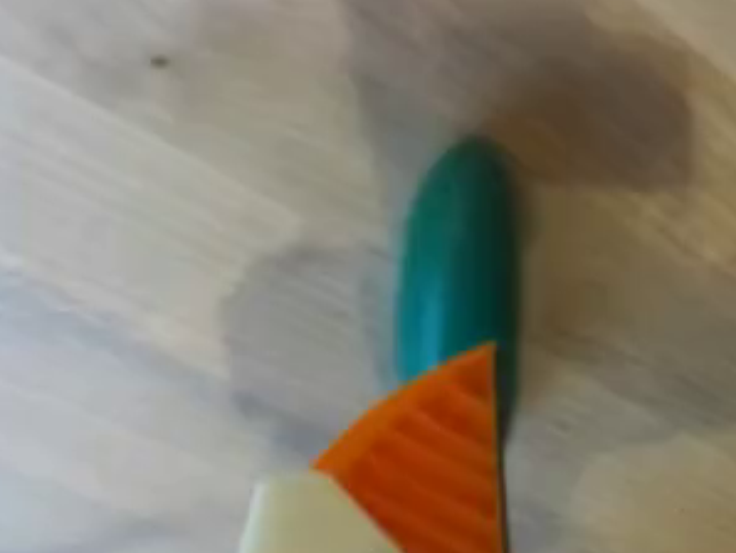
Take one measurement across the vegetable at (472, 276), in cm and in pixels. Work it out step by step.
Real span ≈ 3.2 cm
Endpoints: (396, 276), (519, 276)
Span in pixels = 519 - 396 = 123 px
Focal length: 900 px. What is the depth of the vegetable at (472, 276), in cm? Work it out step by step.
Distance = focal length · real span / span in pixels = 900 · 3.2 / 123 = 23.4 cm
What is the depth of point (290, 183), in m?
0.234
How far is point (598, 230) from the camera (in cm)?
25.7
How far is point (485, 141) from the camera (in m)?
0.238
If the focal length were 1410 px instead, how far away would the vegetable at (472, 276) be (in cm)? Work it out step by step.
Distance = focal length · real span / span in pixels = 1410 · 3.2 / 123 = 36.7 cm
